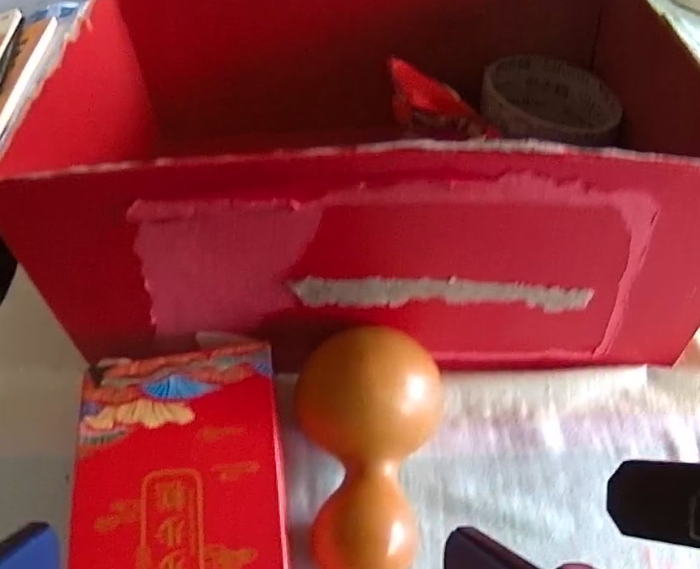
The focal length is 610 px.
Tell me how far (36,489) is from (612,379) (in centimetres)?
27.8

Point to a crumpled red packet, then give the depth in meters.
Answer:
[431, 102], 0.288 meters

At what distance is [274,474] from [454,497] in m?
0.08

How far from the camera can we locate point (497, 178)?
0.606ft

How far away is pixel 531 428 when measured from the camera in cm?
25.7

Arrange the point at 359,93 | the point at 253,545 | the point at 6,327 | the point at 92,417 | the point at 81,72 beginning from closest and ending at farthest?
the point at 253,545
the point at 92,417
the point at 81,72
the point at 6,327
the point at 359,93

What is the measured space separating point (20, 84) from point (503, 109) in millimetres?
435

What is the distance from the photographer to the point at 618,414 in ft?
0.85

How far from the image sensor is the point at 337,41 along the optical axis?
1.121ft

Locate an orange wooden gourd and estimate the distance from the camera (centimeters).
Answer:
(365, 462), 21.6 centimeters

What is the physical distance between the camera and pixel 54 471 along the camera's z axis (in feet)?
0.82

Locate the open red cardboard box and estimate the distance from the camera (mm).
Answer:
(369, 267), 219 mm

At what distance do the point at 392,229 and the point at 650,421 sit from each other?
6.31 inches

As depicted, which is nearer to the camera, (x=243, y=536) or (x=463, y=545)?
(x=463, y=545)

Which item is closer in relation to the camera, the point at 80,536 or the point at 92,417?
the point at 80,536

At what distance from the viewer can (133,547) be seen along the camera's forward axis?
184 mm

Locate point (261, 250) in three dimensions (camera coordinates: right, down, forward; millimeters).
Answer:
(-30, -12, 209)

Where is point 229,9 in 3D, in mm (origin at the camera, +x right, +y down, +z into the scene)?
(-63, -161, 321)

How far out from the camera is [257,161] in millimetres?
180

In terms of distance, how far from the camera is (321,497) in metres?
0.24

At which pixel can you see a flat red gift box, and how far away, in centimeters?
(175, 535), 18.8 centimeters
